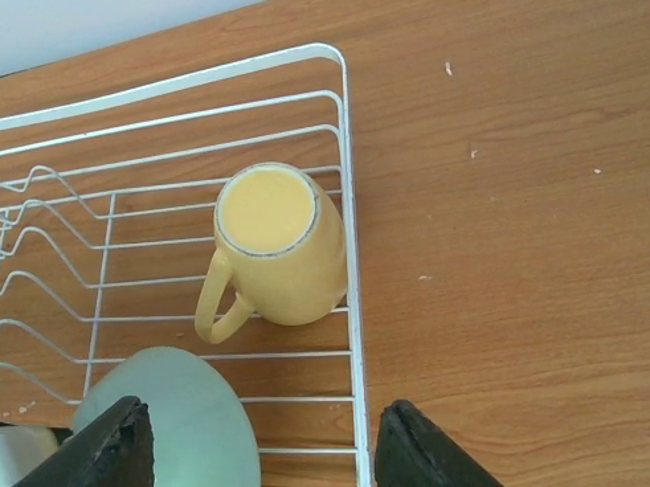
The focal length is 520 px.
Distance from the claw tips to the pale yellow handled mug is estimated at seventeen centimetres.
